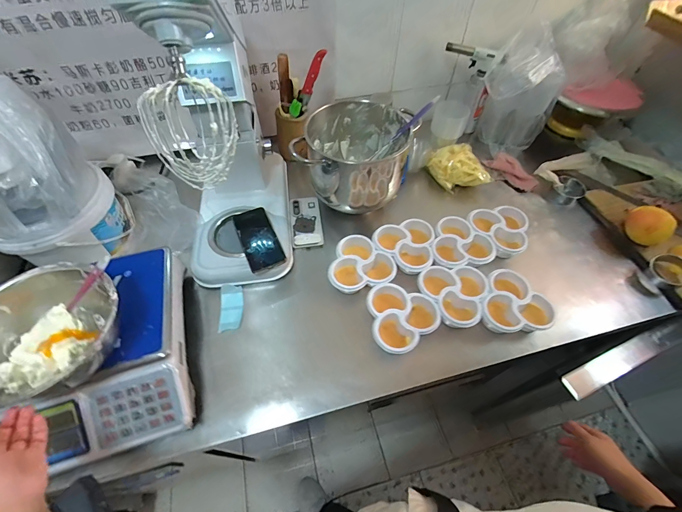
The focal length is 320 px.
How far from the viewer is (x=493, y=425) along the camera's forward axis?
3.850ft

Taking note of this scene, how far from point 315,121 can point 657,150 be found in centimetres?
97.9

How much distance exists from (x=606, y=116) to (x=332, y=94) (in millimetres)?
762

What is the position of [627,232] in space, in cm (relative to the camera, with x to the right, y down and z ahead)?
(66.8, -5.5, 73.6)

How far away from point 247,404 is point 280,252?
0.302m

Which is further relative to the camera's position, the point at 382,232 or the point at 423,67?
the point at 423,67

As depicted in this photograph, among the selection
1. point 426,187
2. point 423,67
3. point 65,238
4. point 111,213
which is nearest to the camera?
point 65,238

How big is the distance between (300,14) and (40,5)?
0.525 metres

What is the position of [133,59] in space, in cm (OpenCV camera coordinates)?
(-48.9, -46.3, 74.3)

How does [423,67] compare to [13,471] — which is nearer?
[13,471]

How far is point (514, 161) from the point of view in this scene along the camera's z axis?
85.4 cm

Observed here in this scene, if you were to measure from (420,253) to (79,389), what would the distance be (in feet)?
2.143

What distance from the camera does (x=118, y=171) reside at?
81.2 centimetres

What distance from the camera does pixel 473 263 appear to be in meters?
0.685

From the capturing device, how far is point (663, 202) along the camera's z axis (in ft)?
2.602

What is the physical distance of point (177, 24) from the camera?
43.8 cm

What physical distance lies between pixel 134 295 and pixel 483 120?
99.1 centimetres

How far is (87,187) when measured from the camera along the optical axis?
24.80 inches

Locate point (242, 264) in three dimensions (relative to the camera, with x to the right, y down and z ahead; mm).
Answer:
(-212, 18, 678)

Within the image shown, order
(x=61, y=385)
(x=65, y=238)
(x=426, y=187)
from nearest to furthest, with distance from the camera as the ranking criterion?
1. (x=61, y=385)
2. (x=65, y=238)
3. (x=426, y=187)

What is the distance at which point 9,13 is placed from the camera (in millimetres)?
624

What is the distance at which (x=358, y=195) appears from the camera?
2.390ft

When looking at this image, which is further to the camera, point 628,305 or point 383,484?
point 383,484
